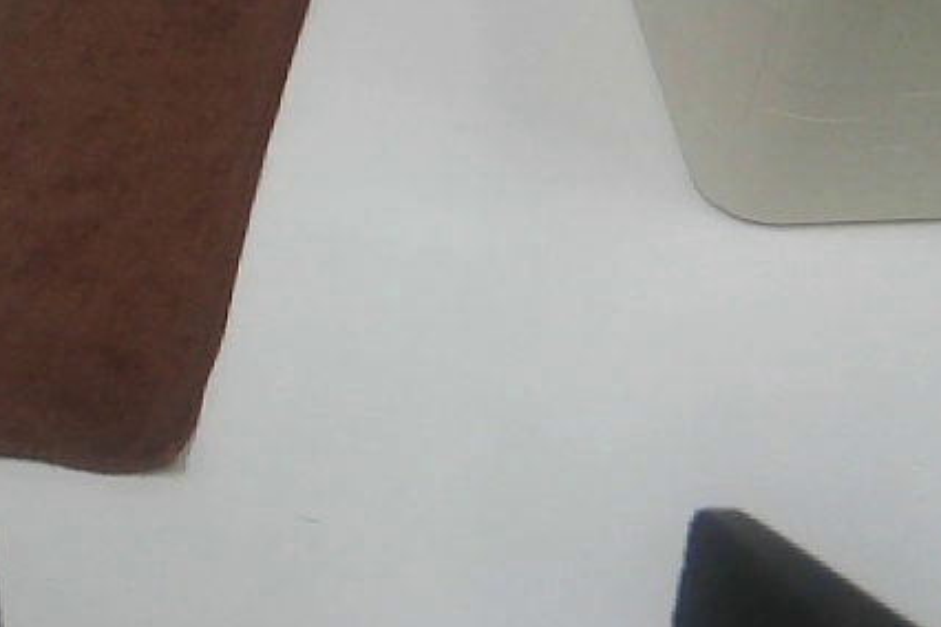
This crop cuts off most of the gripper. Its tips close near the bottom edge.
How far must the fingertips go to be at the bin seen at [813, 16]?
roughly 33.0 cm
